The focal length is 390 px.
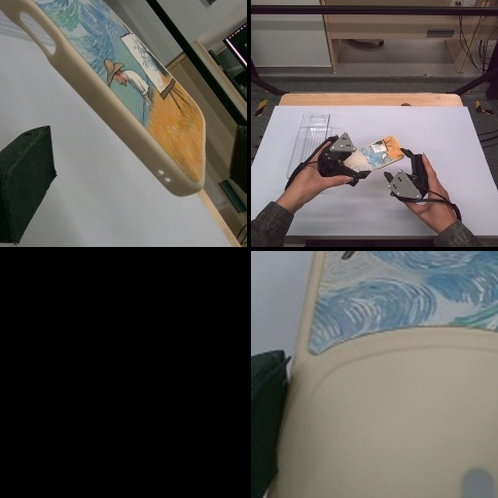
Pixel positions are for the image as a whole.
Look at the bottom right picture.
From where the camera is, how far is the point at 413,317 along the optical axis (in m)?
0.094

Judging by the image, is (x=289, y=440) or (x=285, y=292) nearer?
(x=289, y=440)

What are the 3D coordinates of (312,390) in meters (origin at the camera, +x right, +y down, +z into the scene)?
(-0.014, 0.004, 0.091)

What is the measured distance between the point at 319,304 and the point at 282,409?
0.028 metres

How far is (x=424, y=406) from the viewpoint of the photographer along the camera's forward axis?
86 mm

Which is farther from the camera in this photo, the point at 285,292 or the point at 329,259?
the point at 285,292

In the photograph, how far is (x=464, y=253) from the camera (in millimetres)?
103

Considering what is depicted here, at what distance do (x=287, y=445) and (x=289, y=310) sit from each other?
21.0 cm

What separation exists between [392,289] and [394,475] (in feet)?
0.152

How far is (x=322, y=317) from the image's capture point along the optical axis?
98mm

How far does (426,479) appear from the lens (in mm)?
81

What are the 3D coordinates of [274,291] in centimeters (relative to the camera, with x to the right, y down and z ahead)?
(-7.5, -6.4, 29.6)

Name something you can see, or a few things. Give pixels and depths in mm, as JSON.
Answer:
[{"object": "phone case", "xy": [447, 427], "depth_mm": 84}]

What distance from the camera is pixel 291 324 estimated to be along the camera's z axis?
0.920 ft

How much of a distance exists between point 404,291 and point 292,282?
21.7cm

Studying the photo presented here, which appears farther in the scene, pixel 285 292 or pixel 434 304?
pixel 285 292

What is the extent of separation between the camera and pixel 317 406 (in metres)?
0.089

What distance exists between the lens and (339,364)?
0.302ft
